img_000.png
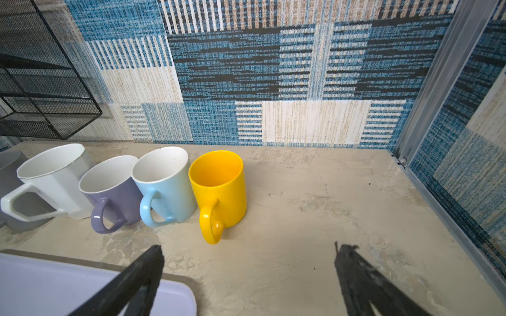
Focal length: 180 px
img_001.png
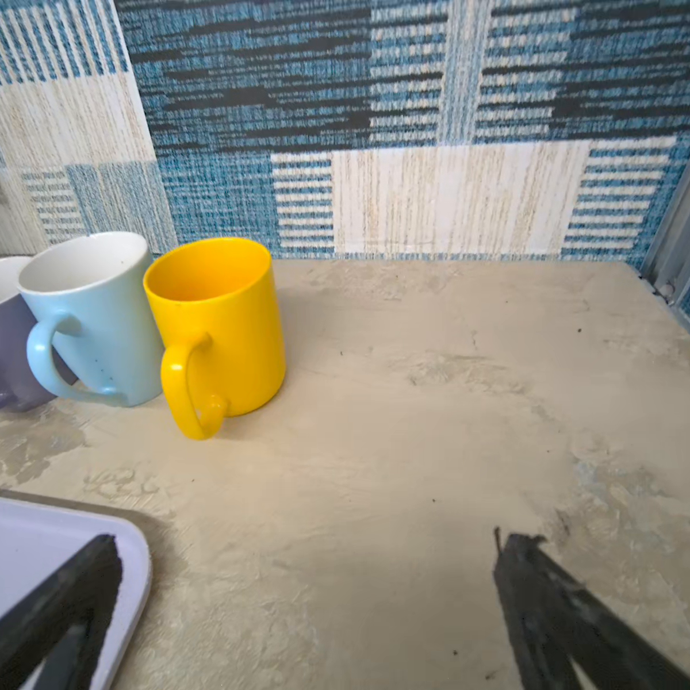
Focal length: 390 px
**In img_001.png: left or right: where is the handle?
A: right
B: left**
B

